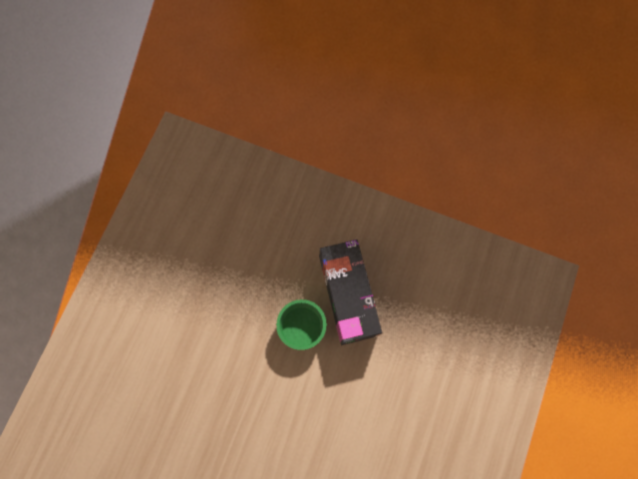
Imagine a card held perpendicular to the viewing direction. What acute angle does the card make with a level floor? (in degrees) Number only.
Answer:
14
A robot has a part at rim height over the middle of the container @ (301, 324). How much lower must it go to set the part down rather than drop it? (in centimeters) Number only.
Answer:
2.0
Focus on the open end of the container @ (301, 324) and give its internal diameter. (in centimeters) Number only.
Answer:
3.8
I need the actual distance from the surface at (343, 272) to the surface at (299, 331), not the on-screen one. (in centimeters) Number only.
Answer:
6.9
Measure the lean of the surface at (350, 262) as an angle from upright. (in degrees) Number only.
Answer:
90
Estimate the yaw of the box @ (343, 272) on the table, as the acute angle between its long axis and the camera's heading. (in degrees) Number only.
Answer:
17
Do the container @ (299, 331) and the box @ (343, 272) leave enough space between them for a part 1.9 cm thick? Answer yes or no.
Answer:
No
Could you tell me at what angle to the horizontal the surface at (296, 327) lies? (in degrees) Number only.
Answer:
0
